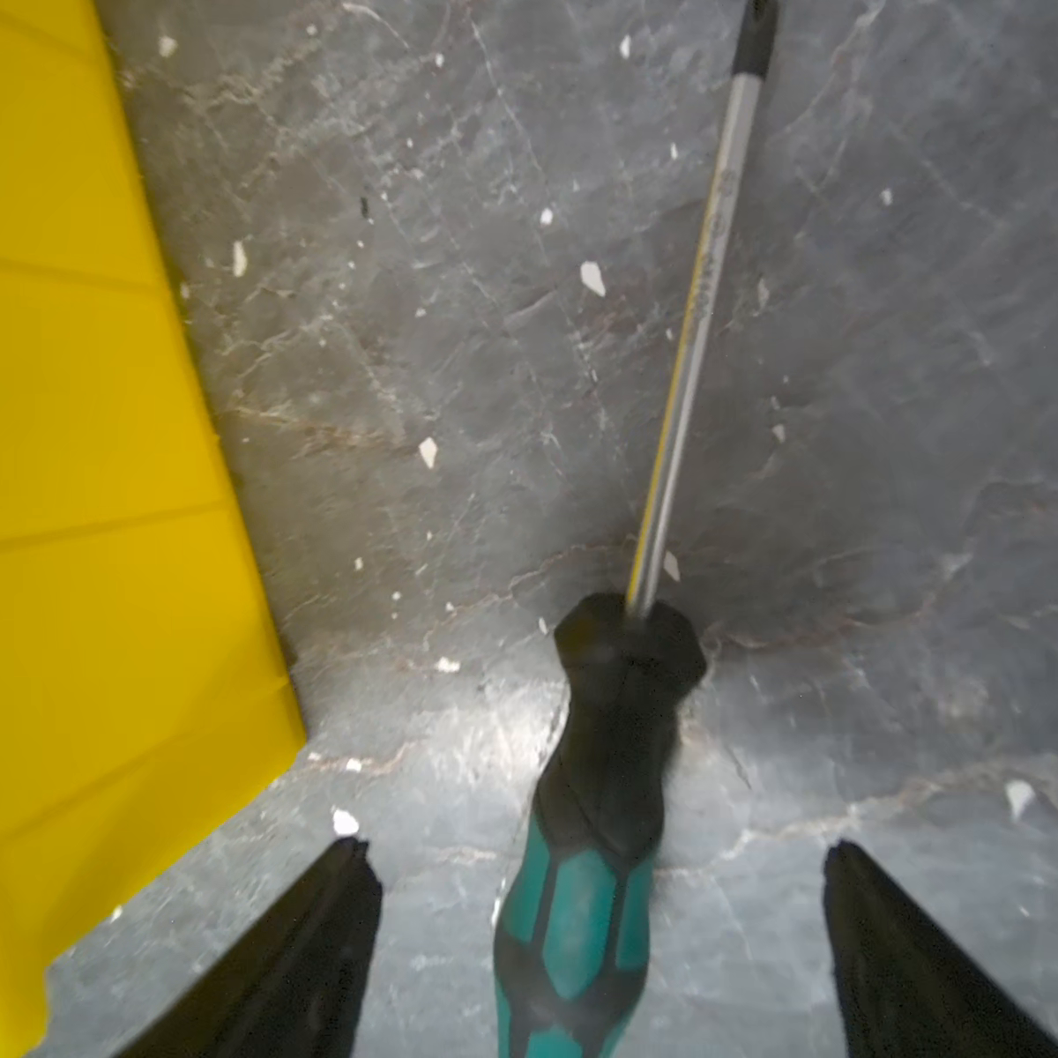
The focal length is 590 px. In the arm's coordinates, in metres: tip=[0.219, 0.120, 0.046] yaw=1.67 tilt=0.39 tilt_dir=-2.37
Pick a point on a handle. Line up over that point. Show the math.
Handle: pixel (583, 915)
Going straight down, the gripper lands at: (638, 806)
Gap right in the image ≈ -0.009 m
Gap up in the image ≈ -0.019 m
Image right, in the arm's axes = (cos(yaw), sin(yaw)) = (cos(1.67), sin(1.67)) = (-0.099, 0.995)
Image up, in the arm's axes = (-sin(yaw), cos(yaw)) = (-0.995, -0.099)
Move = gap right × image right + gap up × image up = -0.009 × (-0.099, 0.995) + (-0.019) × (-0.995, -0.099) = (0.020, -0.007) m
Target = tip + move = (0.219, 0.120) + (0.020, -0.007) = (0.239, 0.113) m
Length of the move = √(0.020² + (-0.007)²) = 0.021 m
Lined up already (within 0.02 m)? 0.021 ≥ 0.02, so no
